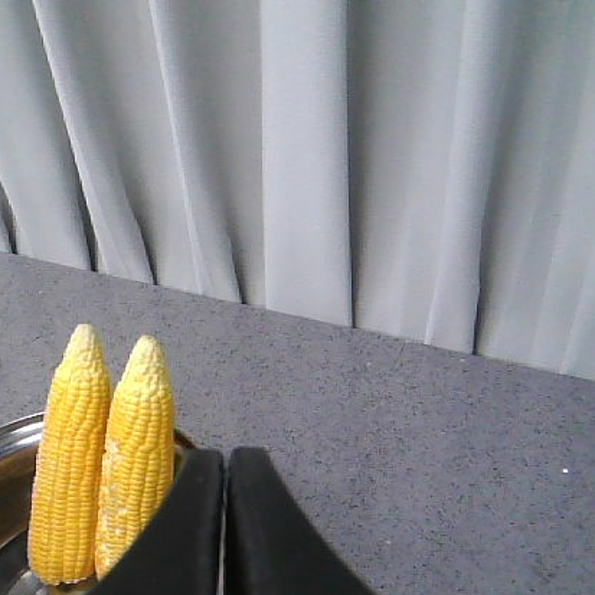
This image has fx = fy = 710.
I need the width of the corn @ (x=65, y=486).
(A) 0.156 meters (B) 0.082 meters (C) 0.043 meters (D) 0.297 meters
C
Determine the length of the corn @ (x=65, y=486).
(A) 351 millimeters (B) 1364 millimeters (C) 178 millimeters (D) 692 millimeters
C
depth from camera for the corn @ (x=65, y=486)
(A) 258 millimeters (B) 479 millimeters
B
